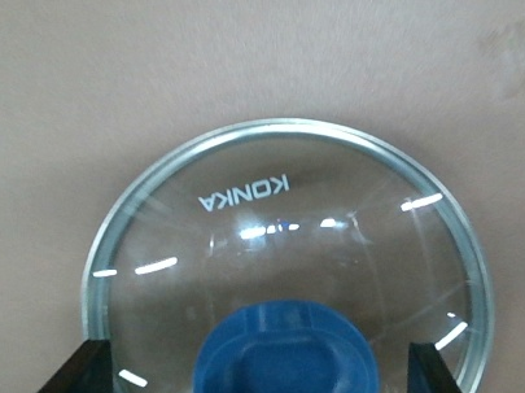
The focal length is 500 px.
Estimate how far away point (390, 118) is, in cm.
20.7
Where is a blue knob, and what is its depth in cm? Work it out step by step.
Location: (287, 380)
Endpoints: (193, 388), (378, 374)
Size in the image = sqrt((378 - 193)**2 + (388 - 374)**2) = 186 px
Real size ~ 6.0 cm
Distance from the camera = focal length * real size / size in the image = 500 * 6.0 / 186 = 16.1 cm
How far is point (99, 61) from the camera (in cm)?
20.5
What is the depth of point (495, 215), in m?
0.21
